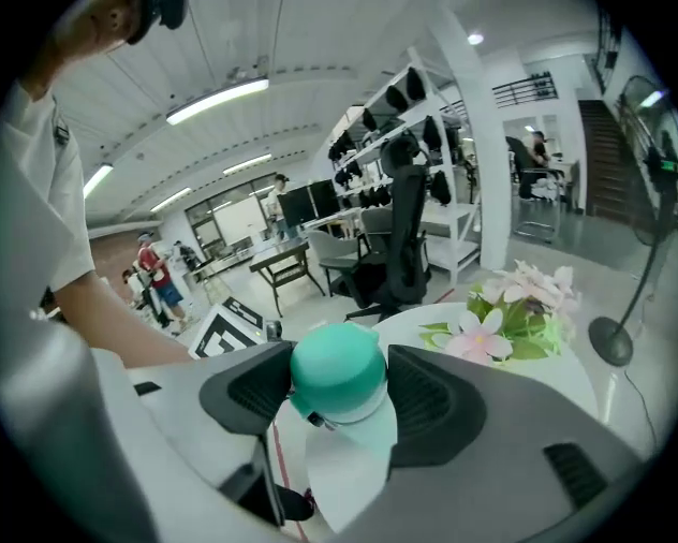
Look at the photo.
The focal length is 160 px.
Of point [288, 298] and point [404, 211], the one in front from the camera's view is point [404, 211].
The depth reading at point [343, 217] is 2.1 m.
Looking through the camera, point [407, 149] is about 0.6 m away.
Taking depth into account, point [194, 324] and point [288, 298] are 1.8 m apart.
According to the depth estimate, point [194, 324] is 2.1 m from the camera.
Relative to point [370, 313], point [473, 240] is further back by 0.3 m.
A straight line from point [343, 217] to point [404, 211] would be 1.6 m long.
